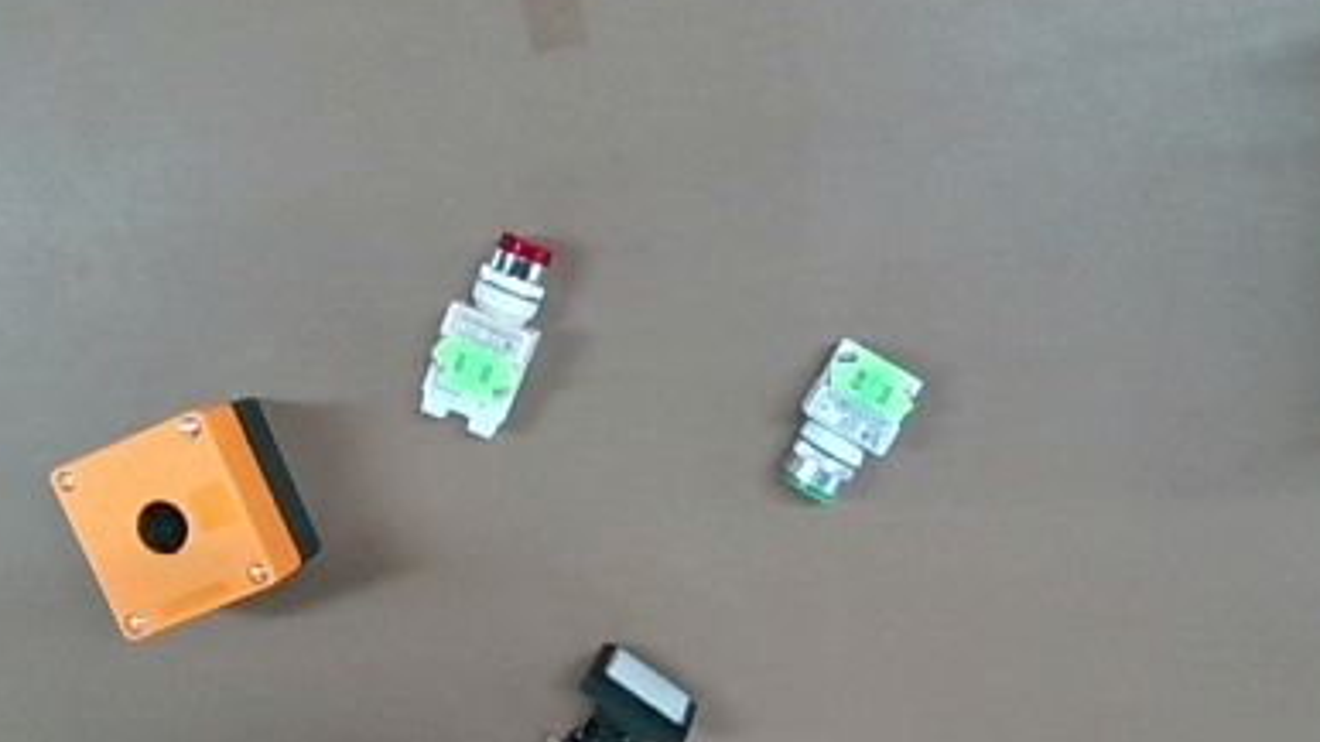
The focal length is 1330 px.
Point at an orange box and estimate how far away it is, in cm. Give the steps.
Pixel: (186, 514)
Opposite edges: (91, 558), (289, 473)
Apparent span = √((289 - 91)² + (558 - 473)²) = 215 px
Actual span ≈ 8.7 cm
Depth = focal length × actual span / apparent span = 1330 × 8.7 / 215 = 53.8 cm
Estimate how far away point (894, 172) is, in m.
0.546
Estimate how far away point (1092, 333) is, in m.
0.551
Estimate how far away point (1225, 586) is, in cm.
56.6
